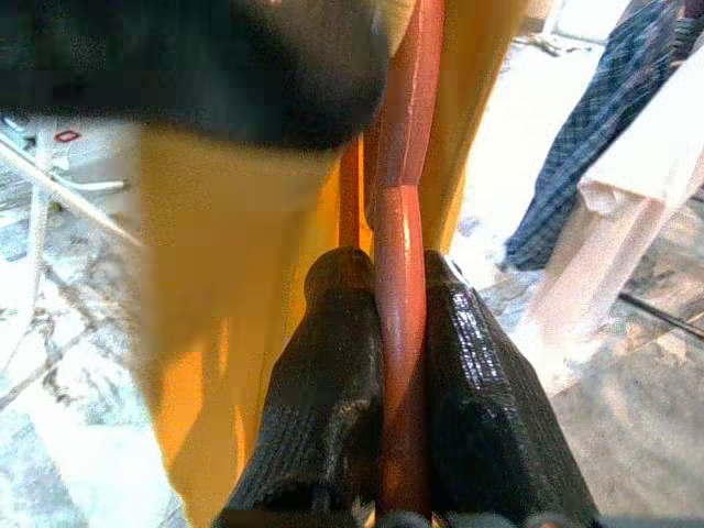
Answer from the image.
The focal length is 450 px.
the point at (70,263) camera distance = 44 in
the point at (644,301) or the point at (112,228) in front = the point at (112,228)
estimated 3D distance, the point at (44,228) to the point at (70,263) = 13 in
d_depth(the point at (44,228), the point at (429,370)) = 30 in
